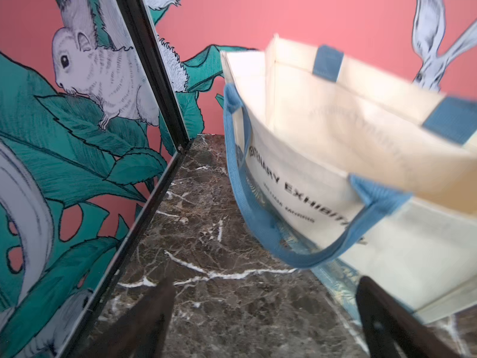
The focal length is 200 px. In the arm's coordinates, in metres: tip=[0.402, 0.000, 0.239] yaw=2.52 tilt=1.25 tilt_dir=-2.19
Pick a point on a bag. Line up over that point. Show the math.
Bag: pixel (401, 248)
Spot straight below the gripper: (262, 347)
Error right in the picture ≈ 0.117 m
Error up in the picture ≈ 0.046 m
Picture right, in the arm's axes = (cos(yaw), sin(yaw)) = (cos(2.52), sin(2.52)) = (-0.813, 0.582)
Picture up, in the arm's axes = (-sin(yaw), cos(yaw)) = (-0.582, -0.813)
Move = error right × picture right + error up × picture up = 0.117 × (-0.813, 0.582) + 0.046 × (-0.582, -0.813) = (-0.122, 0.031) m
Target = tip + move = (0.402, 0.000) + (-0.122, 0.031) = (0.280, 0.031) m
Length of the move = √((-0.122)² + 0.031²) = 0.126 m
Lined up before the move (within 0.02 m)? 0.126 ≥ 0.02, so no
